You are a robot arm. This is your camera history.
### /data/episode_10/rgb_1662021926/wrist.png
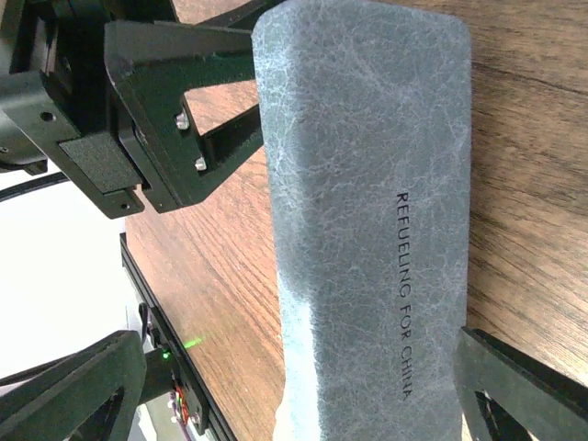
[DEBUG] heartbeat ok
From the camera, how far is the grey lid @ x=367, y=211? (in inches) about 3.7 inches
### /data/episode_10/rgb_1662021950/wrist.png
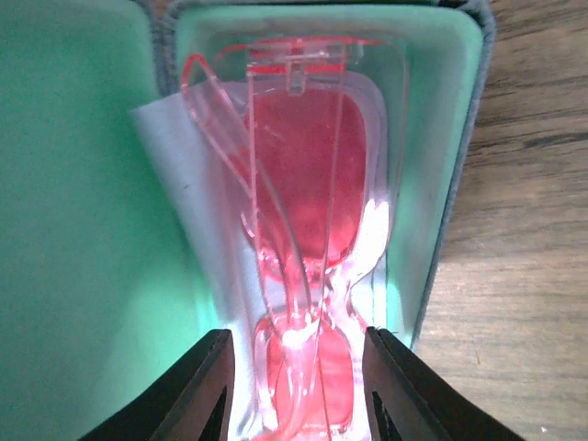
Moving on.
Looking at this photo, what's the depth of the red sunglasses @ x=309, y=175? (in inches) about 3.8 inches
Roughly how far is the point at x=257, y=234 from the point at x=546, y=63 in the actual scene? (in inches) about 3.1 inches
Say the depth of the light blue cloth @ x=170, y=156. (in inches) about 3.6 inches
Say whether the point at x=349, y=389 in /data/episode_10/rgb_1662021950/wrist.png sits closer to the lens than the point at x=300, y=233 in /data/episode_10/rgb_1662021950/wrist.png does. no
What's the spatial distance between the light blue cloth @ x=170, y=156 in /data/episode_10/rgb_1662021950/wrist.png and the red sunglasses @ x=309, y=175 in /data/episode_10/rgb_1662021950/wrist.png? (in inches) about 1.4 inches
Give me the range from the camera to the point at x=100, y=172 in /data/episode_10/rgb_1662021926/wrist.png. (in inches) about 4.6 inches
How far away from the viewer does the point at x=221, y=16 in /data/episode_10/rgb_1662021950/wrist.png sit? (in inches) about 3.2 inches
